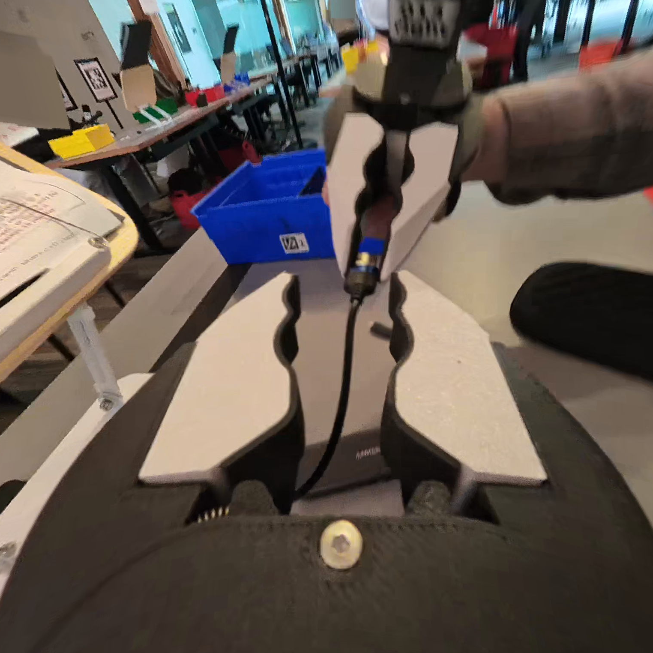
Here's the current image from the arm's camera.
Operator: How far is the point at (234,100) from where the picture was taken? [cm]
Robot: 278.5 centimetres.
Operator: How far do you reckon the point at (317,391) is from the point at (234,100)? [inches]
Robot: 126.4 inches.
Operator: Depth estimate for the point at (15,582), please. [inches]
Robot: 2.1 inches.
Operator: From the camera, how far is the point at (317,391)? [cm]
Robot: 34.2 centimetres.
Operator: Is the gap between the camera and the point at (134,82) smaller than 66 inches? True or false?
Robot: False.
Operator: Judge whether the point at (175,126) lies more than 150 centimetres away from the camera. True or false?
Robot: True.
